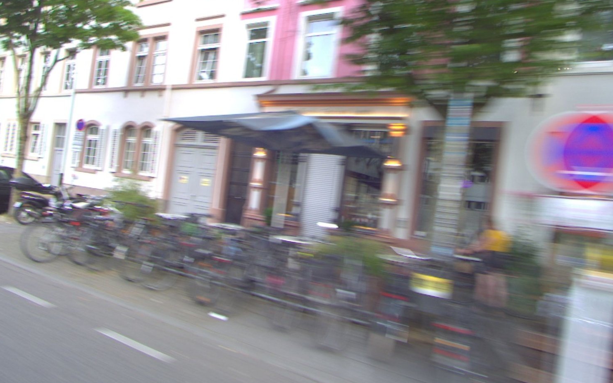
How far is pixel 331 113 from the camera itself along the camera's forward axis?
11.2 metres

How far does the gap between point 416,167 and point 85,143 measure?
46.4ft

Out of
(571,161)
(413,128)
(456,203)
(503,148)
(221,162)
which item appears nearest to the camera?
(571,161)

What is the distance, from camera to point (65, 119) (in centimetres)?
1783

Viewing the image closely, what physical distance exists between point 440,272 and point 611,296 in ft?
19.1

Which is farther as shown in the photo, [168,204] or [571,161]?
[168,204]

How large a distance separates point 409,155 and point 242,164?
5405mm

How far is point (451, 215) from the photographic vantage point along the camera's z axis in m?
5.18

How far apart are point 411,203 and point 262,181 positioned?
4.47 meters

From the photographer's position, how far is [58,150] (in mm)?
18159

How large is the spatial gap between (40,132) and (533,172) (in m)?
20.0

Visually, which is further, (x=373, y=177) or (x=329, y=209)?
(x=373, y=177)

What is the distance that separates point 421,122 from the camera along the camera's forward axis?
1023cm

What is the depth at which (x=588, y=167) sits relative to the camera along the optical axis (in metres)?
3.05

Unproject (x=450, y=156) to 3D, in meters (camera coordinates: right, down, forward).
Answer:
(1.88, -0.43, 5.40)

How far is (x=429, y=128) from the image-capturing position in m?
10.0

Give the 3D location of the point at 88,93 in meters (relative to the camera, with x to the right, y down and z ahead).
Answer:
(-9.27, -4.01, 17.07)

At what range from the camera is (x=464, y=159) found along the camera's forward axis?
213 inches

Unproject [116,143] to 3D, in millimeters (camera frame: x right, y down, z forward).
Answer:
(-7501, -1825, 15837)

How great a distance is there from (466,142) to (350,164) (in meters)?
6.02

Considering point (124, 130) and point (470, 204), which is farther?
point (124, 130)

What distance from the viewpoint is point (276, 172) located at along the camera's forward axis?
12758 millimetres

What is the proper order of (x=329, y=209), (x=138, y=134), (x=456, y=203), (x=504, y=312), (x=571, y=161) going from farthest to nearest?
1. (x=138, y=134)
2. (x=329, y=209)
3. (x=504, y=312)
4. (x=456, y=203)
5. (x=571, y=161)
